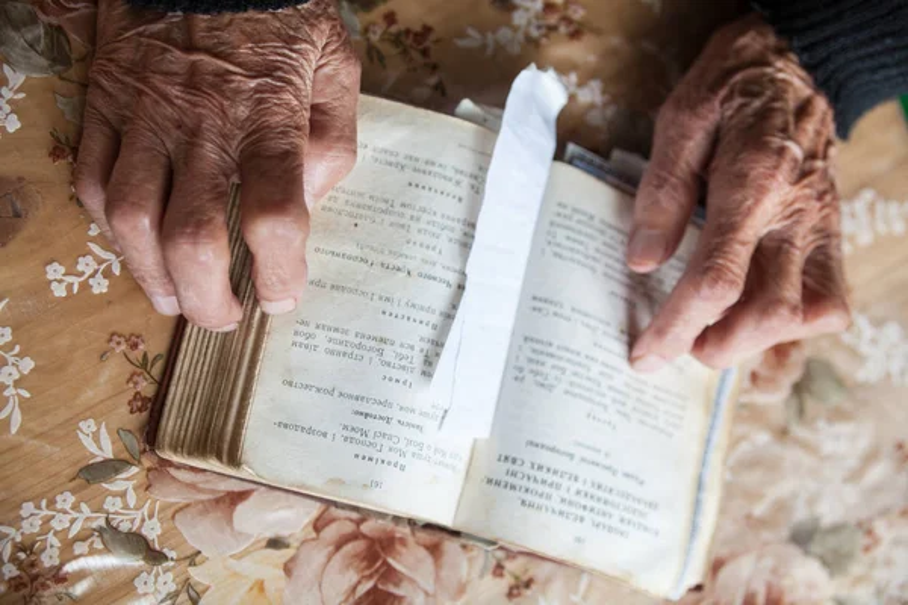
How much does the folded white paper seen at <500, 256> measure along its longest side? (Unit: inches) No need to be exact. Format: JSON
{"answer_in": 5}
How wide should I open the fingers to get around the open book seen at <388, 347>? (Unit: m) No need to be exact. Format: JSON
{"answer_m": 0.17}
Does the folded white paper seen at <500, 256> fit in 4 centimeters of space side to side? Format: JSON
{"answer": true}
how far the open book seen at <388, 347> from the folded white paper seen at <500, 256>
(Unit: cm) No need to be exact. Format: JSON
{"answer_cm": 5}
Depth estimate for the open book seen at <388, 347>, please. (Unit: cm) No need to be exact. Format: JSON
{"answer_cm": 32}
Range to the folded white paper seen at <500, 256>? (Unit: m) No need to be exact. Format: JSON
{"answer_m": 0.34}
